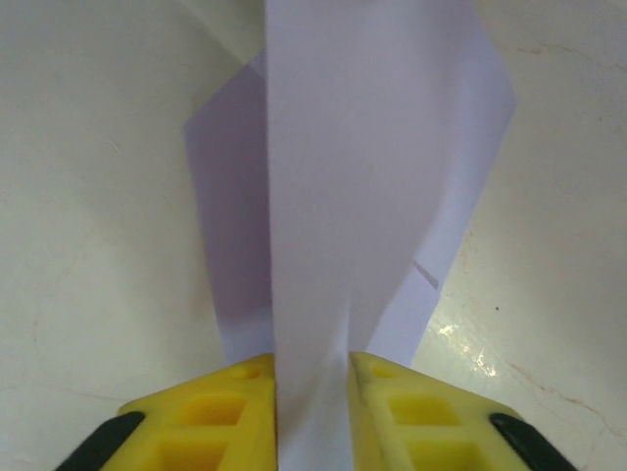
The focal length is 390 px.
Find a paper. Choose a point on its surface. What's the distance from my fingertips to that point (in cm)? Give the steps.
Where the fingertips would meet: pixel (317, 373), depth ≈ 9.4 cm
Paper: pixel (390, 102), depth ≈ 14.7 cm
Ahead = object depth - fingertip depth = 14.7 - 9.4 = 5.3 cm
Right of the fingertips ≈ 2.9 cm
Down from the fingertips ≈ -8.5 cm
Total distance = √(ahead² + right² + down²) = √(5.3² + 2.9² + (-8.5)²) = 10.4 cm
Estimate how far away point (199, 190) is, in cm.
11.8
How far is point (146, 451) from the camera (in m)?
0.055
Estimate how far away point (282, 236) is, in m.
0.118
